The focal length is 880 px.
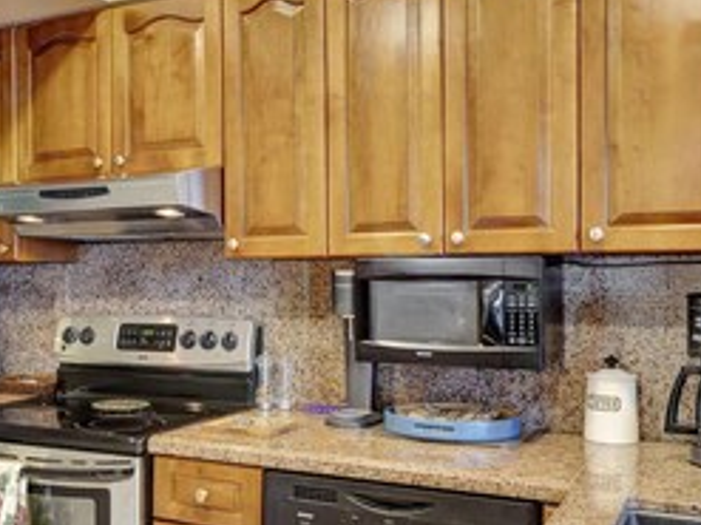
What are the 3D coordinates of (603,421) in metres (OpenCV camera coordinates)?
(0.59, 0.38, 2.19)

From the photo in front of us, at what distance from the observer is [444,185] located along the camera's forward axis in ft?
7.32

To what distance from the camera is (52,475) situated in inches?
87.4

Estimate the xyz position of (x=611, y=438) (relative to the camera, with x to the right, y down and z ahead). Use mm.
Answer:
(609, 418, 2189)

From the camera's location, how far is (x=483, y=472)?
191 cm

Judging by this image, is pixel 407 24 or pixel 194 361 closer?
pixel 407 24

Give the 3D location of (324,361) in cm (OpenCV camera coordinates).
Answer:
(-9, 30, 269)

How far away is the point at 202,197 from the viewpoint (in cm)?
245

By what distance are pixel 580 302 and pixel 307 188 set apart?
78 cm

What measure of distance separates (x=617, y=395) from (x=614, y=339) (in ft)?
0.72

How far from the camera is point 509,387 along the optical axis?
2447 mm

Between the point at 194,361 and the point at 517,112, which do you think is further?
the point at 194,361

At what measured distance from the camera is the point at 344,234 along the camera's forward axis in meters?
2.35

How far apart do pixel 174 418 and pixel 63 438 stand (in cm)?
36

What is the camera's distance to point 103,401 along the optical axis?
8.78ft

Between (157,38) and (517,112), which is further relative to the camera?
(157,38)

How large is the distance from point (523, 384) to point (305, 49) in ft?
3.54

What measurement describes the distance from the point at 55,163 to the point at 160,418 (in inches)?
36.0

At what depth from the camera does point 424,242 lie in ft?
7.42

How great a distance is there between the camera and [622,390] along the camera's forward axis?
219 centimetres

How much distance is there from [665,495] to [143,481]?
3.93 ft
